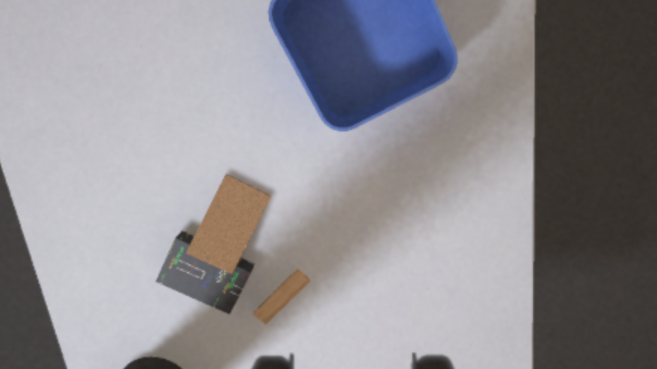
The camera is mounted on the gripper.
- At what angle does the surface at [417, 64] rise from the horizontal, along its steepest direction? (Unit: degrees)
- 0°
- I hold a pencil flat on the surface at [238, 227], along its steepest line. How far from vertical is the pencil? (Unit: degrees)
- 75°
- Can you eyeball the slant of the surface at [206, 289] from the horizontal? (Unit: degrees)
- 0°
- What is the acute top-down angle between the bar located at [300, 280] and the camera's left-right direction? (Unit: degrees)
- 47°
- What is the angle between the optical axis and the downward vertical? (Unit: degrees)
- 17°
